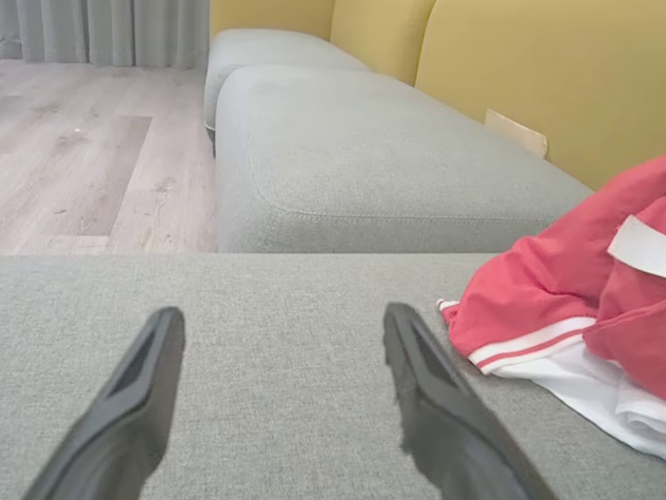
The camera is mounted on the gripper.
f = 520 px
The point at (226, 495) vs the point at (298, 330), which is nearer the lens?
The point at (226, 495) is nearer.
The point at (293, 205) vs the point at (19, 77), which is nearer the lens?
The point at (293, 205) is nearer.
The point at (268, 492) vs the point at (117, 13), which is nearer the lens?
The point at (268, 492) is nearer.
